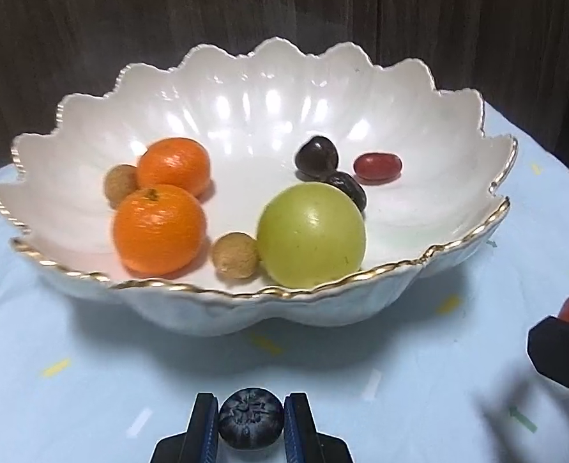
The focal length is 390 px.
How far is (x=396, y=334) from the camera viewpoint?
0.168 metres

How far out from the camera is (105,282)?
0.116m

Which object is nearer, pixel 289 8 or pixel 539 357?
pixel 539 357

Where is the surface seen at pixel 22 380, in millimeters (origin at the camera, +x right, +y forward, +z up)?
(-124, 146, -65)

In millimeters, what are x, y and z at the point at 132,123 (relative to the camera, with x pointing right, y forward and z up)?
(-112, 276, 86)

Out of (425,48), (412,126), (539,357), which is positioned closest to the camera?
(539,357)

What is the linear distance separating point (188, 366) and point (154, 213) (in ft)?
0.233

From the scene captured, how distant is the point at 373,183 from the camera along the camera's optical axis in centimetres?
25.3

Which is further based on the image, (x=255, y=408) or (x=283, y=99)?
(x=283, y=99)

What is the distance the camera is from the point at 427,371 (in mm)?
153

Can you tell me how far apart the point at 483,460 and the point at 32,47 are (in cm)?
58.1

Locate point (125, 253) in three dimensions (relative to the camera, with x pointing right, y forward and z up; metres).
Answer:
(-0.074, 0.174, -0.009)

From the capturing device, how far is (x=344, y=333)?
17.0cm

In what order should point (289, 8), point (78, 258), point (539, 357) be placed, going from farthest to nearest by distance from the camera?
1. point (289, 8)
2. point (78, 258)
3. point (539, 357)

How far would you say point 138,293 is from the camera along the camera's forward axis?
10.5cm

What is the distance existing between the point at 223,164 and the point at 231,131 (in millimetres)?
41

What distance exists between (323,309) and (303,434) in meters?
0.042

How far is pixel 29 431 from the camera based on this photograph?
126mm

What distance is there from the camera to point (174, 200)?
0.181 meters

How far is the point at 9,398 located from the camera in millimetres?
138

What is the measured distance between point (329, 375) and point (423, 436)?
0.153ft

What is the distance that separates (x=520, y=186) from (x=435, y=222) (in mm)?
118

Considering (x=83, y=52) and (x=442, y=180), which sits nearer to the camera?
(x=442, y=180)
